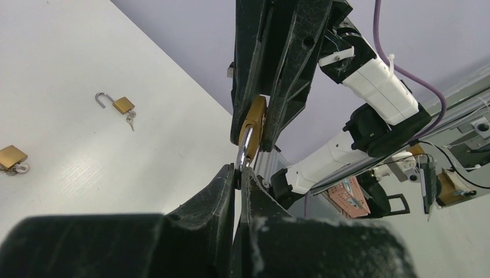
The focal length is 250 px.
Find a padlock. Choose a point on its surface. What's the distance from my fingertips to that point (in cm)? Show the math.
Where the fingertips would meet: pixel (240, 169), depth ≈ 14.9 cm
Padlock: pixel (13, 156), depth ≈ 36.2 cm
Ahead = object depth - fingertip depth = 36.2 - 14.9 = 21.3 cm
Right of the fingertips ≈ -33.9 cm
Down from the fingertips ≈ 0.5 cm
Total distance = sqrt(ahead^2 + right^2 + down^2) = sqrt(21.3^2 + (-33.9)^2 + 0.5^2) = 40.0 cm
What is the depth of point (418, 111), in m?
0.410
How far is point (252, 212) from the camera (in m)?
0.080
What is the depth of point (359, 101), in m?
0.807
